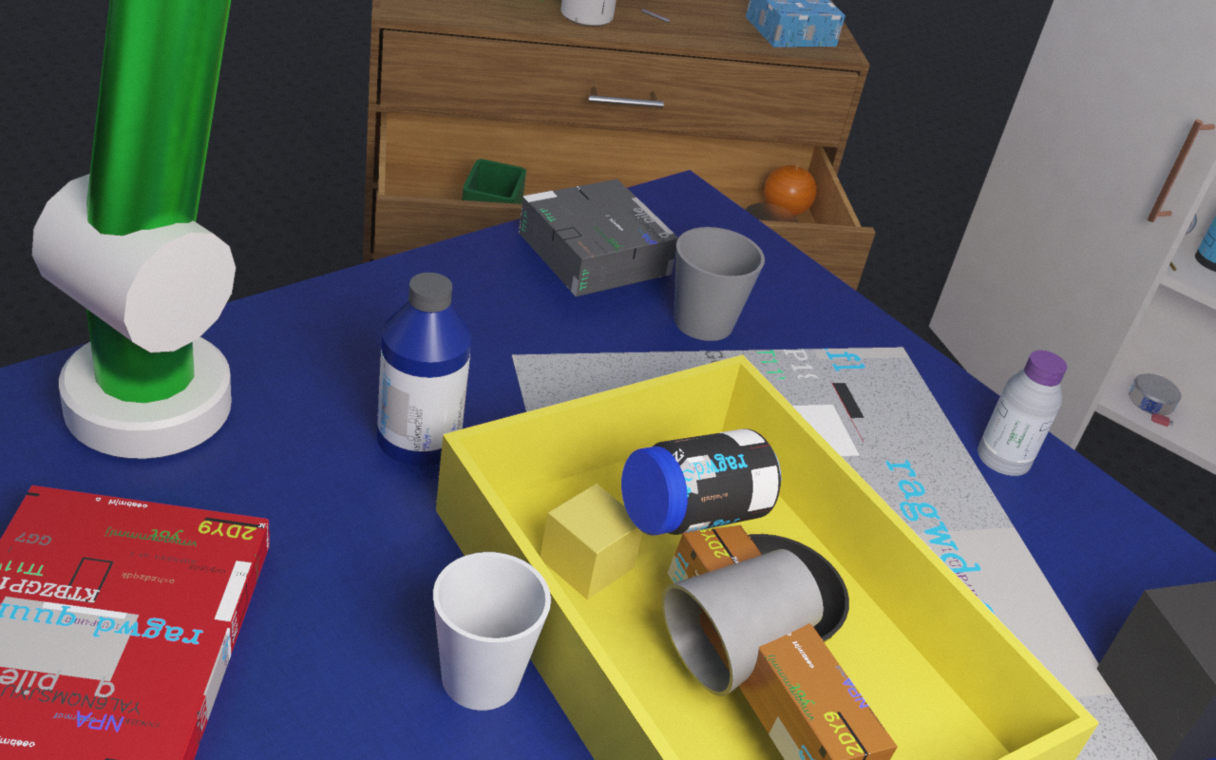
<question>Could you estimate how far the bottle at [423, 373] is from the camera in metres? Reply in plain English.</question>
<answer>I'd estimate 0.920 m.</answer>
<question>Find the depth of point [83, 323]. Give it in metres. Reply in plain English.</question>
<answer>It's roughly 2.103 m from the lens.</answer>
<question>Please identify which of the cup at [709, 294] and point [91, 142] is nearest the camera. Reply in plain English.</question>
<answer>Pretty sure it's the cup at [709, 294].</answer>
